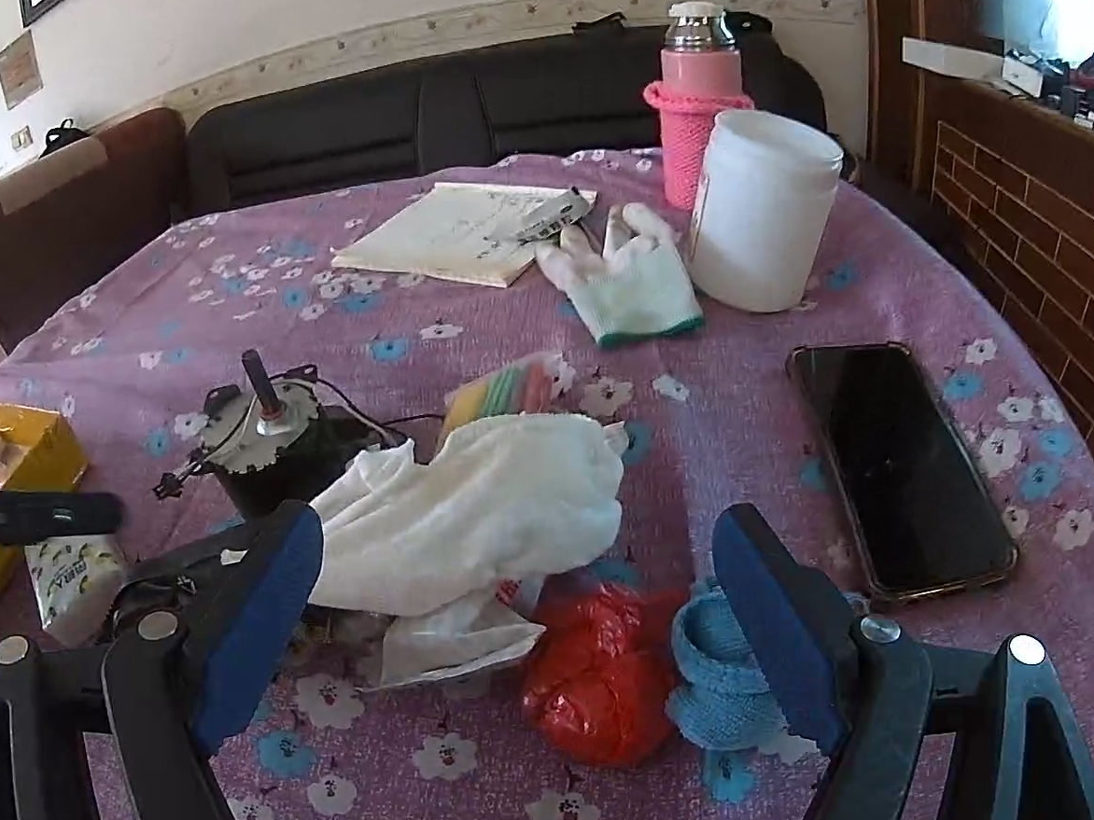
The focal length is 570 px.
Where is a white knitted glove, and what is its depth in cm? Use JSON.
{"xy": [628, 286], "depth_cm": 33.7}
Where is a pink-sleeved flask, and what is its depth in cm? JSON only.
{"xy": [699, 107], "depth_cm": 41.8}
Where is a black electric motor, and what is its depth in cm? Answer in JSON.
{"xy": [273, 443], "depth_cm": 22.2}
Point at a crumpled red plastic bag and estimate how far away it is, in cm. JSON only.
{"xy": [601, 678], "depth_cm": 14.4}
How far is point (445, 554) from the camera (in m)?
0.153
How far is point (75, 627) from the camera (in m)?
0.184
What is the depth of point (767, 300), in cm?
32.9
